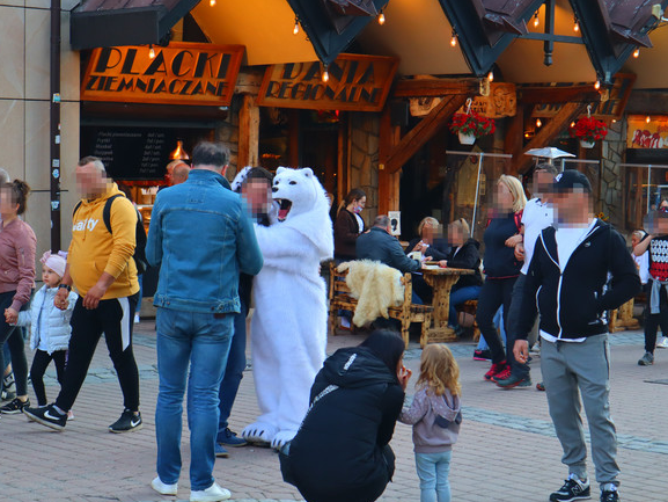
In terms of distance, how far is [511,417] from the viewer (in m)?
9.02

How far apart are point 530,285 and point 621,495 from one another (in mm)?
1315

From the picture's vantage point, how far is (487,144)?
61.4 ft

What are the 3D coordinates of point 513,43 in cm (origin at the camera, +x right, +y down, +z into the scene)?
(268, -310, 1736)

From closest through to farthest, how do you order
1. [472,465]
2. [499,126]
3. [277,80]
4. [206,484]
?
[206,484], [472,465], [277,80], [499,126]

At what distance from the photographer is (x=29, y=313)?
855 centimetres

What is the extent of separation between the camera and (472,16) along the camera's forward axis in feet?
48.6

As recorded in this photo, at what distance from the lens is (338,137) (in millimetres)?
17123

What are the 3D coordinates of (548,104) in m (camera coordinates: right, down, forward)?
(3.32, -2.26, 18.01)

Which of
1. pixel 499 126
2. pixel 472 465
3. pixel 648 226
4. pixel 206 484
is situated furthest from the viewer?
pixel 499 126

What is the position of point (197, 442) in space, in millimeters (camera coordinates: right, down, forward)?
(-713, 998, 6128)

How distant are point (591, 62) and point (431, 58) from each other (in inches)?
94.3

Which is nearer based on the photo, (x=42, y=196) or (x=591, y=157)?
(x=42, y=196)

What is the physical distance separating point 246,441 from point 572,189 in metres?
2.76

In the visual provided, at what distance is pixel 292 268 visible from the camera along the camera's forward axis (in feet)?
24.4

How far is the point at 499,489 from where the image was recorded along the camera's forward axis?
22.2 feet

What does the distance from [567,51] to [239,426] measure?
1004 centimetres

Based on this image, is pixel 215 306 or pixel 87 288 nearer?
pixel 215 306

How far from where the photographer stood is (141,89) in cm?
1426

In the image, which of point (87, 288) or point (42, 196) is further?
point (42, 196)

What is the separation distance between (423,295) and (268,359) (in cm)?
654

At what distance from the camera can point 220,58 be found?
48.5 feet

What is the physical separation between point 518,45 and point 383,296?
644cm
